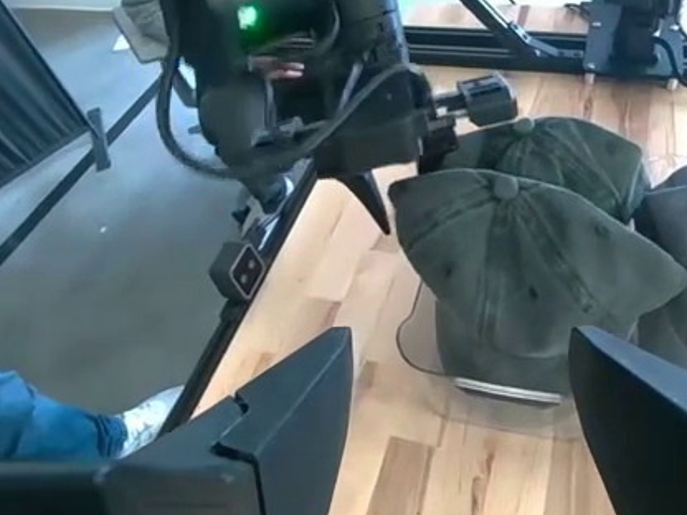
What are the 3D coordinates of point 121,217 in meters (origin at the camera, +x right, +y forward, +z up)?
(-0.811, 2.099, 0.151)

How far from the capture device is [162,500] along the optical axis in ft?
0.138

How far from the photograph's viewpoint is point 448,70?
0.763m

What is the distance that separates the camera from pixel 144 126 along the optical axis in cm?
246.9

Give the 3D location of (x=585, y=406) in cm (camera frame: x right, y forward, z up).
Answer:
(4.4, 9.1, -2.7)

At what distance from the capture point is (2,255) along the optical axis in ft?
6.870

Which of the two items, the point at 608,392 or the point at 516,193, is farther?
the point at 516,193

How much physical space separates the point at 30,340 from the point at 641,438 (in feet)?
6.597

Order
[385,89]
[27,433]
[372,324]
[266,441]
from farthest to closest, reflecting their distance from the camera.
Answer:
[27,433], [372,324], [385,89], [266,441]

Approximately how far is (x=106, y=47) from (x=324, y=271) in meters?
2.996

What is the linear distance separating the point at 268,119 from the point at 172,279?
1578 millimetres

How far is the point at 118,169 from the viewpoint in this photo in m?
2.300

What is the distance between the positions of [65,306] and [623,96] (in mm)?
1785

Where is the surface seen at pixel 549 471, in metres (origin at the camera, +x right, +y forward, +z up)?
(0.162, 0.401, -0.169)

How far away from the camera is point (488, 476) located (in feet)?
1.344

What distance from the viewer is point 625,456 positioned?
0.256 ft

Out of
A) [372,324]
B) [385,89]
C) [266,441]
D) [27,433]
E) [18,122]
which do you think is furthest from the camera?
[18,122]

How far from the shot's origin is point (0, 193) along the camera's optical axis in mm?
2347

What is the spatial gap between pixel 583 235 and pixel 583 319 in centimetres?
5.1

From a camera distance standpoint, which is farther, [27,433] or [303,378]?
[27,433]

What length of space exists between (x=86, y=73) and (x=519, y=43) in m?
2.747

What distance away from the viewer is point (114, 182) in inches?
88.39

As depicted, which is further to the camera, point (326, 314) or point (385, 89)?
point (326, 314)
